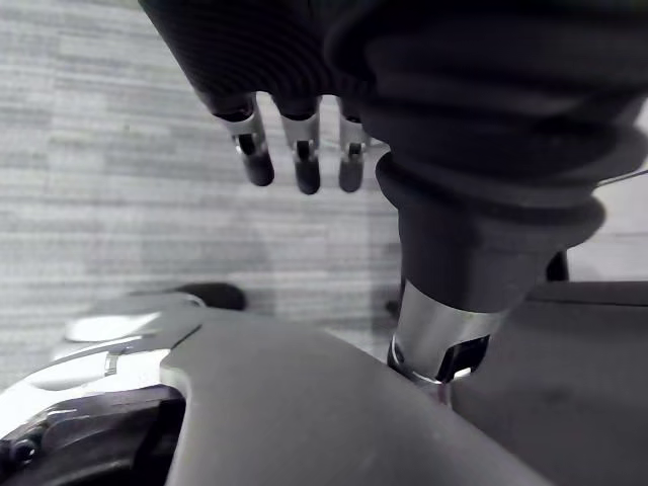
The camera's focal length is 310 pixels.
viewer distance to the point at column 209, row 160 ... 60.3 cm.
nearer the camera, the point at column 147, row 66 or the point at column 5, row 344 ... The point at column 5, row 344.
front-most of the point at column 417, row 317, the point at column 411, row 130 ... The point at column 411, row 130.
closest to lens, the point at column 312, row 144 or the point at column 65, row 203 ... The point at column 312, row 144.
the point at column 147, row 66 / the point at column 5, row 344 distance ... 54.6 cm.
